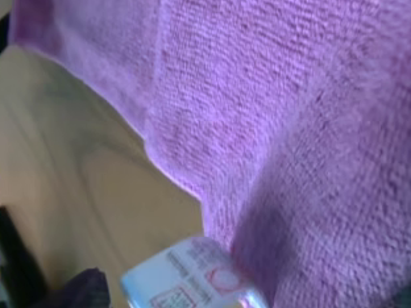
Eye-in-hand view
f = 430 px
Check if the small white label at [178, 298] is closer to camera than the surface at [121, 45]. Yep.
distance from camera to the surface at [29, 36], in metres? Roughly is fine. 0.26 m.
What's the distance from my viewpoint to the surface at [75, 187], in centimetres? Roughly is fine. 28 cm.
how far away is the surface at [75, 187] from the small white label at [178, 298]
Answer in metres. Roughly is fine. 0.20 m.
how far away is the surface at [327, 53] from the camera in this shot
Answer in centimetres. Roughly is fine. 10 cm.
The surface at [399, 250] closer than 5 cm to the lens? Nope.
